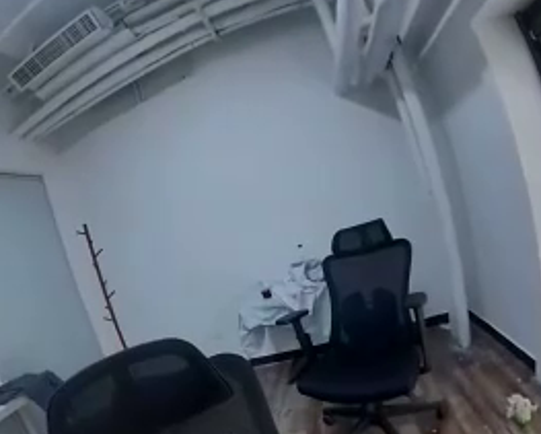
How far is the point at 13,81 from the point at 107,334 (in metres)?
2.344

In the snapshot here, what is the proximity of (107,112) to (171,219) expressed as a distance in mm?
1207

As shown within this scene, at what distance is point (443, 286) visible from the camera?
218.7cm

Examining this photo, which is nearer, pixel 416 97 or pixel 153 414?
pixel 153 414

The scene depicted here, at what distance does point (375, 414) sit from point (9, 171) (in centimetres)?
316.9

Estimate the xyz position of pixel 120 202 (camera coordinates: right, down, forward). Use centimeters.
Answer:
(-131.2, -16.2, 259.5)

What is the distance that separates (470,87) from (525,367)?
1541 millimetres

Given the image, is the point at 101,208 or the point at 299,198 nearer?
the point at 299,198

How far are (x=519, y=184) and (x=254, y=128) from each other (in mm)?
1794

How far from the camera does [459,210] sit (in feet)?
6.531

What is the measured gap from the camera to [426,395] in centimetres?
147.9

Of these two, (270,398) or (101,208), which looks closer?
(270,398)

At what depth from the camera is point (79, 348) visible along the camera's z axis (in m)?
2.279

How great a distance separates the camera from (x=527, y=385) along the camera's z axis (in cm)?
123.2

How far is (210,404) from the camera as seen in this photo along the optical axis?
52.6cm

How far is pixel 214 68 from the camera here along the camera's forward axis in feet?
8.267

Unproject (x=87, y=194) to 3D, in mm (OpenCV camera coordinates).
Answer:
(-1683, -265, 2655)

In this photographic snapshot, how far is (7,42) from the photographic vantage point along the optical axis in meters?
1.994

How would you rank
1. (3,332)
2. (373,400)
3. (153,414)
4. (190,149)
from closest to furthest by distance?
(153,414)
(373,400)
(3,332)
(190,149)

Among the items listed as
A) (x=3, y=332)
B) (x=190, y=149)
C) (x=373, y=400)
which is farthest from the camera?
(x=190, y=149)

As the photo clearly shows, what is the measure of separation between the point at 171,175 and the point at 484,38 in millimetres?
2240

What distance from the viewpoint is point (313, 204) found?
235.4 cm

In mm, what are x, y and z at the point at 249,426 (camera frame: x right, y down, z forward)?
(-37, 423, 538)
